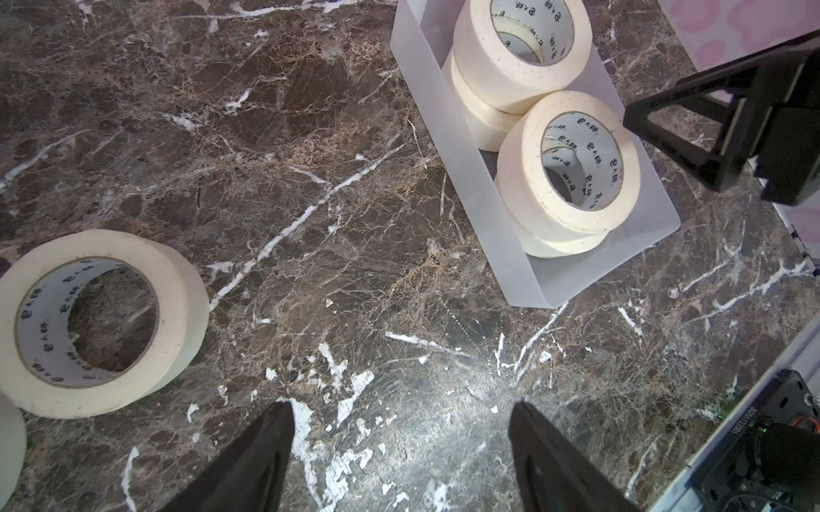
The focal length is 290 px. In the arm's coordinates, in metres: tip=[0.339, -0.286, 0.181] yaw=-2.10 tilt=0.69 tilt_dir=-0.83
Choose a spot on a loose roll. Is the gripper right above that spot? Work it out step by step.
Loose roll: pixel (92, 246)
Spot straight below the gripper: (358, 350)
Offset right in the picture ≈ -0.183 m
Offset up in the picture ≈ 0.073 m
Picture right, in the arm's axes = (cos(yaw), sin(yaw)) = (cos(-2.10), sin(-2.10)) = (-0.505, -0.863)
Picture up, in the arm's axes = (-sin(yaw), cos(yaw)) = (0.863, -0.505)
Move = offset right × picture right + offset up × picture up = -0.183 × (-0.505, -0.863) + 0.073 × (0.863, -0.505) = (0.155, 0.121) m
New position = tip + move = (0.339, -0.286) + (0.155, 0.121) = (0.494, -0.165) m
Distance to move = √(0.155² + 0.121²) = 0.197 m
Lined up (within 0.02 m)? 0.197 ≥ 0.02, so no
